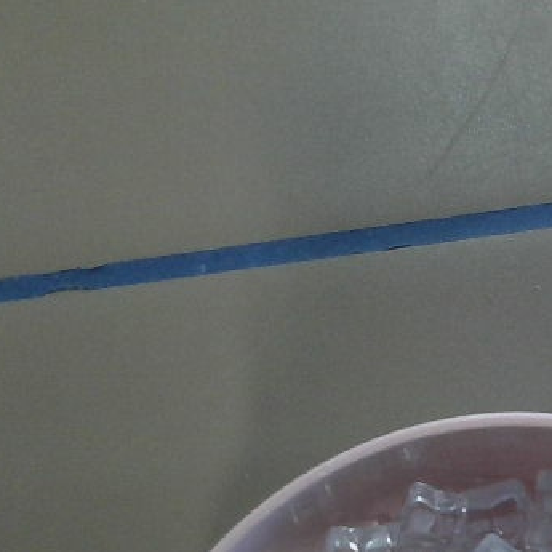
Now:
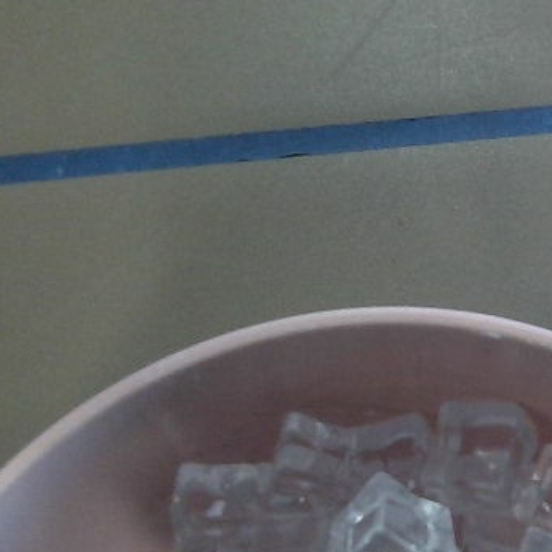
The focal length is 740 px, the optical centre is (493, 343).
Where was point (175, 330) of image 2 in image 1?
[303, 401]
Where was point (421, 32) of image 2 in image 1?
[503, 134]
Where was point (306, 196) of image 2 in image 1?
[409, 282]
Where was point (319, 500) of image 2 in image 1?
out of view
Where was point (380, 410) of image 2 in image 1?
[487, 479]
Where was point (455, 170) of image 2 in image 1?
[536, 255]
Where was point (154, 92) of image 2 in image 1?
[278, 196]
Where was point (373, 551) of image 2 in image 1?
out of view
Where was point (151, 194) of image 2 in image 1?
[279, 285]
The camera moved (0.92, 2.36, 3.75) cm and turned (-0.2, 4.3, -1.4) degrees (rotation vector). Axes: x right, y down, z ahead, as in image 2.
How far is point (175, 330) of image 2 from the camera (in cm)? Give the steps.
Same point in image 1: (303, 401)
Lens distortion: small
With the camera's turn undone = (303, 401) rotated by (0.2, -4.3, 1.4) degrees = (241, 394)
Parallax in x = 241 - 175 = 66 px
Pixels from centre = 241 - 493 = -252 px
Depth = (focal length · move right - pixels from centre · move ahead) / parallax = (740 · 0.92 - (-252) · 3.75) / 66 = (680.8 - (-945)) / 66 = 1625.8 / 66 = 24.6 cm
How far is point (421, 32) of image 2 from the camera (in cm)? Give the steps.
Same point in image 1: (503, 134)
Lens distortion: small
With the camera's turn undone = (503, 134) rotated by (0.2, -4.3, 1.4) degrees = (453, 131)
Parallax in y = 131 - 32 = 99 px
Pixels from centre = 131 - 343 = -212 px
Depth = (focal length · move down - pixels from centre · move ahead) / parallax = (740 · 2.36 - (-212) · 3.75) / 99 = (1746.4 - (-795)) / 99 = 2541.4 / 99 = 25.7 cm
